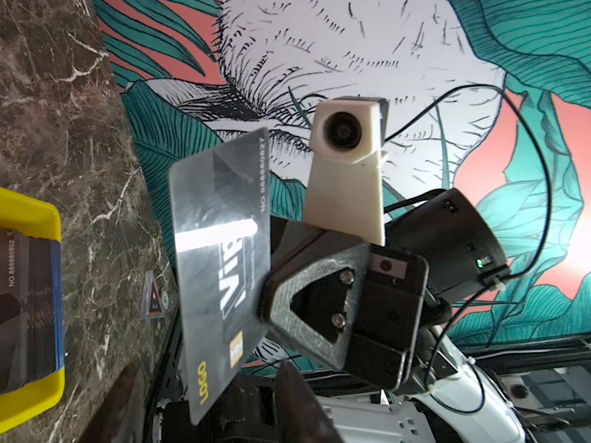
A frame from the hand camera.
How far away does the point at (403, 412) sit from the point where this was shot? In this image, the depth of the point at (403, 412) is roughly 50.7 cm.
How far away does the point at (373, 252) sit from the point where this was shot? In this image, the depth of the point at (373, 252) is roughly 23.0 cm.
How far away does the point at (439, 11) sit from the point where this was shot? In this image, the depth of the point at (439, 11) is roughly 60.3 cm.
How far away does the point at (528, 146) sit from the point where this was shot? In this image, the depth of the point at (528, 146) is roughly 70.1 cm.
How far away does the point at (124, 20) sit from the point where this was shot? In this image, the depth of the point at (124, 20) is roughly 53.9 cm.
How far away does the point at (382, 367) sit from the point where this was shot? In this image, the depth of the point at (382, 367) is roughly 20.8 cm.
